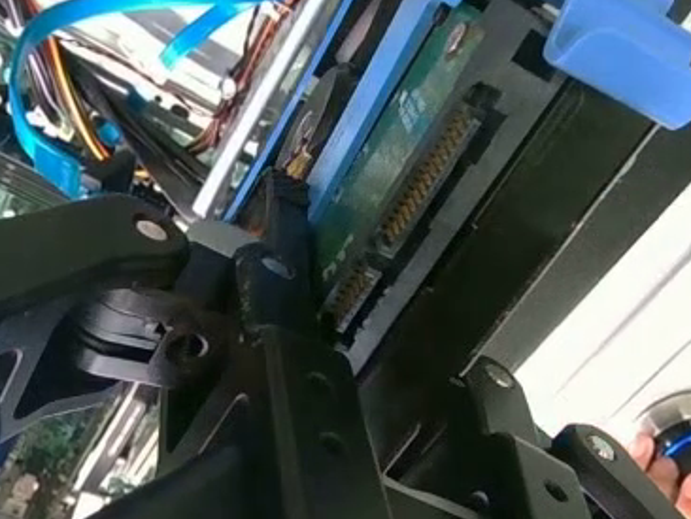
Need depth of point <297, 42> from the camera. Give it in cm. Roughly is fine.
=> 20
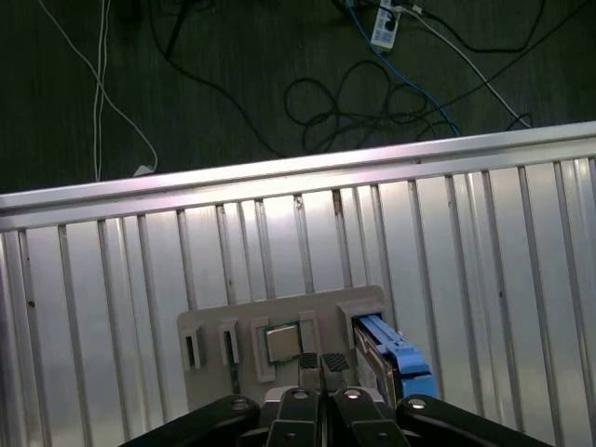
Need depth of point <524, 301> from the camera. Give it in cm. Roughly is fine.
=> 39
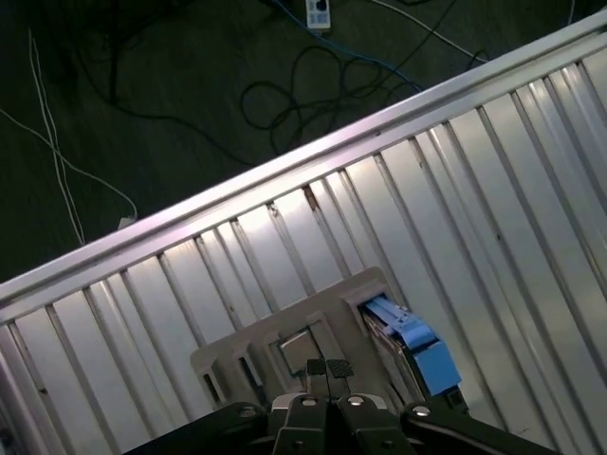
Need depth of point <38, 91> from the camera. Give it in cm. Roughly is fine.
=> 120
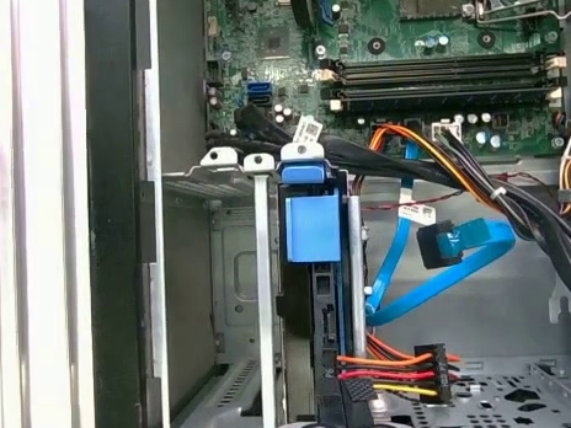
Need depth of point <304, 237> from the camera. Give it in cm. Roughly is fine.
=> 20
